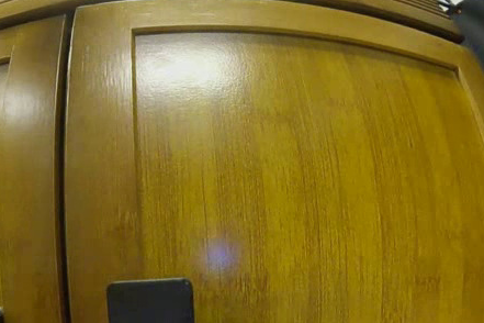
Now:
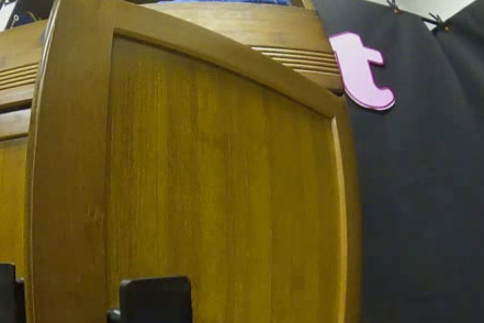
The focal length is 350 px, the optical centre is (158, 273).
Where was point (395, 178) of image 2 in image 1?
hidden
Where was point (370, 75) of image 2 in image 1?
hidden
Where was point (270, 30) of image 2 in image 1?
out of view
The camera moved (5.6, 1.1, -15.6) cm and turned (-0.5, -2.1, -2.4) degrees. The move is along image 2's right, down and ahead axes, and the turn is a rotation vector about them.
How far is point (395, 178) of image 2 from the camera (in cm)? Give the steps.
Match in image 1: hidden, so can't triangulate
Estimated depth ≈ 71.7 cm
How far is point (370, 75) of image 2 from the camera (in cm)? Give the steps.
Match in image 1: hidden, so can't triangulate
Estimated depth ≈ 69.9 cm
